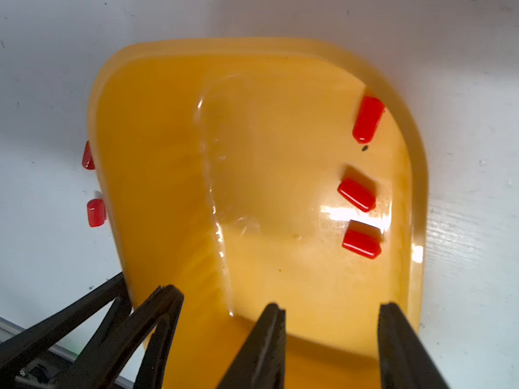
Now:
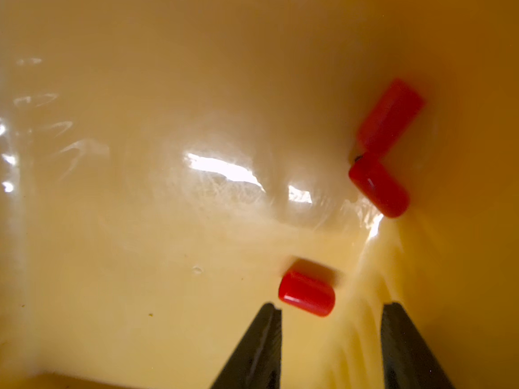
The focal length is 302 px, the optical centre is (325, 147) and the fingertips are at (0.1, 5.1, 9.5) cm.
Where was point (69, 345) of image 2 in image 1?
[245, 302]
